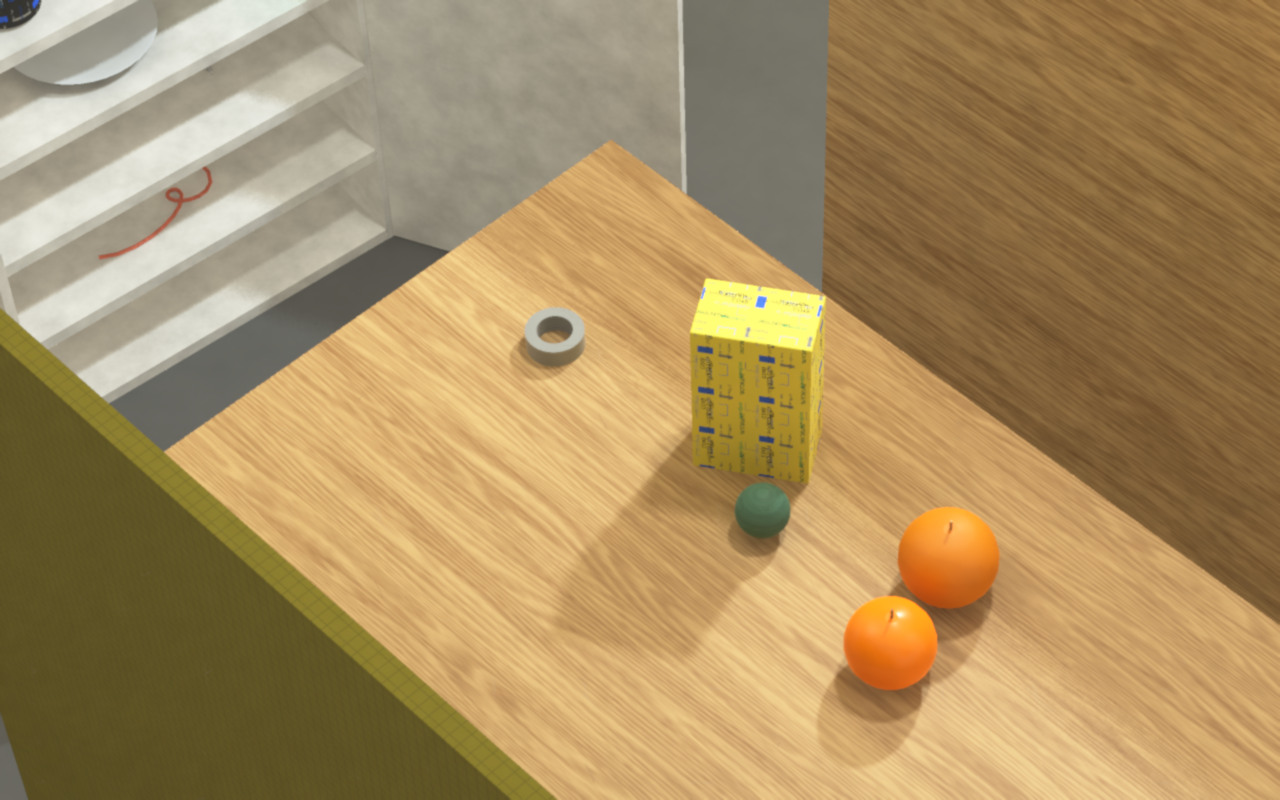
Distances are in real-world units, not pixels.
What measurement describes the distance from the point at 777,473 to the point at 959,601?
0.21 meters

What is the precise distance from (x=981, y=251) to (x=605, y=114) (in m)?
0.80

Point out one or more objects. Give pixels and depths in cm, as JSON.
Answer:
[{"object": "box", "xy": [757, 380], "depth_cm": 257.6}]

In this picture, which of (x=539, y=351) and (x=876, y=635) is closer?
(x=876, y=635)

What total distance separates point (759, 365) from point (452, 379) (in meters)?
0.32

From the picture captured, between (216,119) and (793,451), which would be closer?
(793,451)

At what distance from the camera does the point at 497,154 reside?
395.2cm

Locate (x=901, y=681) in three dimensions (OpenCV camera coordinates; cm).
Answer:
(20.6, 22.2, 249.1)

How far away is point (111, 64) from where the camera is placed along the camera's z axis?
3.70m

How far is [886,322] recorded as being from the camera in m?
3.36

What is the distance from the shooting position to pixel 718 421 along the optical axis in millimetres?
2627

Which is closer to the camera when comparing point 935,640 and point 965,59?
point 935,640

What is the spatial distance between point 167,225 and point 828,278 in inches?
38.33

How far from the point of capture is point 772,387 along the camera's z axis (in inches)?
101.51

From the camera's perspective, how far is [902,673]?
8.152 ft

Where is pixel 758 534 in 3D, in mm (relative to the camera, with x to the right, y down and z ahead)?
(98, 111, 2605)

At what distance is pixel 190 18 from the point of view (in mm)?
3759

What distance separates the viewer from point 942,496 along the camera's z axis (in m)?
2.65
